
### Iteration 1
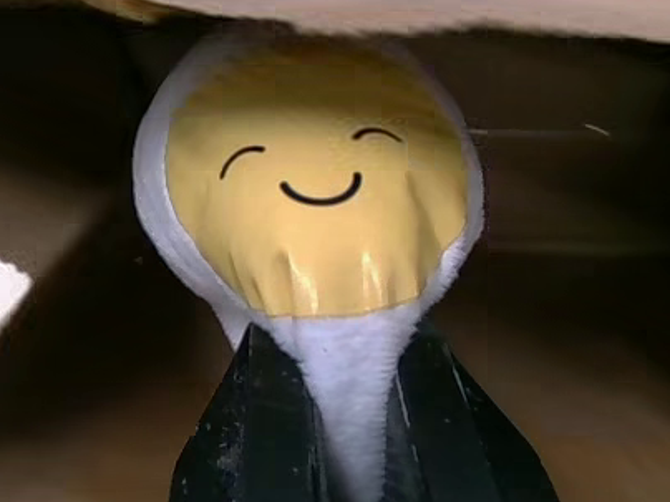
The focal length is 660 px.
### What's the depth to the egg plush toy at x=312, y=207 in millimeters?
75 mm.


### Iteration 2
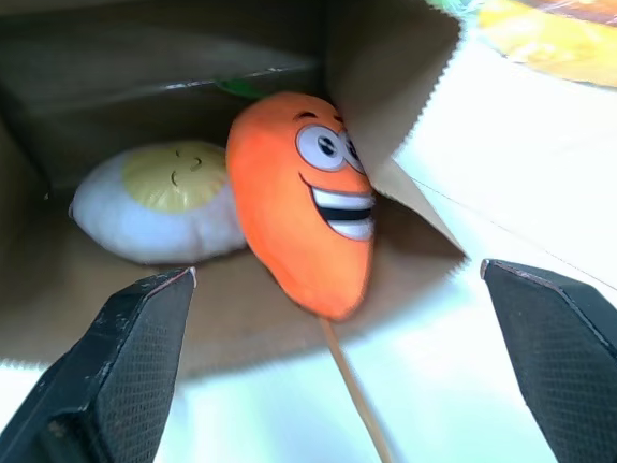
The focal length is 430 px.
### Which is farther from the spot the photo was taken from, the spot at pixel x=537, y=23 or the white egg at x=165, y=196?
The spot at pixel x=537, y=23.


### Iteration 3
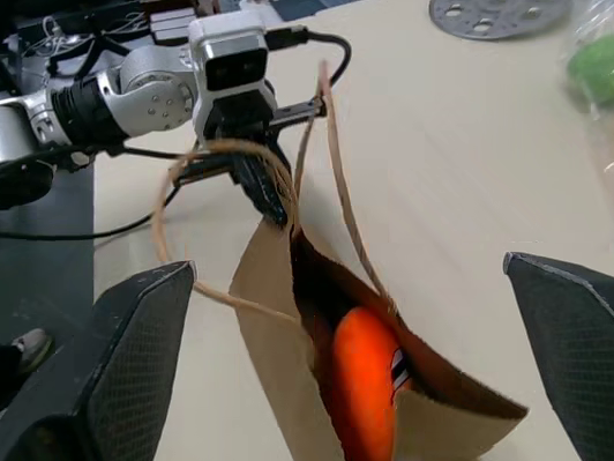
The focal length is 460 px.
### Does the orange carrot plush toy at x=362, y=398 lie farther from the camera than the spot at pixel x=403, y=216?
No.

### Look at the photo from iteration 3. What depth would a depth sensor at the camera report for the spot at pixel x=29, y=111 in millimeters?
359 mm.

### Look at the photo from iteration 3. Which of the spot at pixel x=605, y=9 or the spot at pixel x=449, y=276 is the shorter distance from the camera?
The spot at pixel x=449, y=276.

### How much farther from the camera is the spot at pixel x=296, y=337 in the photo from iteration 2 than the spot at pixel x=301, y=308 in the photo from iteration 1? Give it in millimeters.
109 mm.

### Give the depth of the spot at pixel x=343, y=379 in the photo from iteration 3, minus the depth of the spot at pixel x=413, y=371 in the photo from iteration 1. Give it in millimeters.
172 mm.

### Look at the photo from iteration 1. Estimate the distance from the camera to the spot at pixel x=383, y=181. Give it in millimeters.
78 mm.

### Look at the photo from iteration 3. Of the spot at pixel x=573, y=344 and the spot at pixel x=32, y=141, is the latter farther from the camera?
Yes.

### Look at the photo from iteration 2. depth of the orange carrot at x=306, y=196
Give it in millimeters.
167 mm.

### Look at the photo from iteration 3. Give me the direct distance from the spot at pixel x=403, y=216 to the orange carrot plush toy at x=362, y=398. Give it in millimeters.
250 mm.

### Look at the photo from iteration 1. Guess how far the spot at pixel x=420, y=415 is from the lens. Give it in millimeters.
68 mm.

